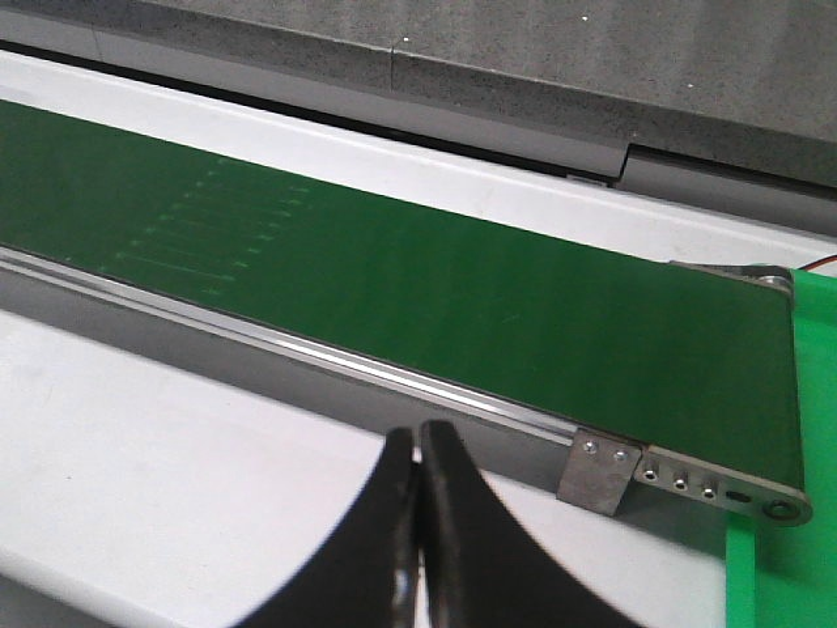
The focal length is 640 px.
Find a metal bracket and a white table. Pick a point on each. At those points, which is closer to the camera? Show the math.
Metal bracket: pixel (602, 475), depth ≈ 34.7 cm
White table: pixel (158, 446), depth ≈ 39.3 cm
Depths: 34.7 < 39.3
Closer to the camera: metal bracket
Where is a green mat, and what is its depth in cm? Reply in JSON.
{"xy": [785, 576], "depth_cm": 34.8}
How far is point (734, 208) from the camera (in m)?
0.582
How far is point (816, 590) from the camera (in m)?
0.343
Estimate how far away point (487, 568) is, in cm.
7.0
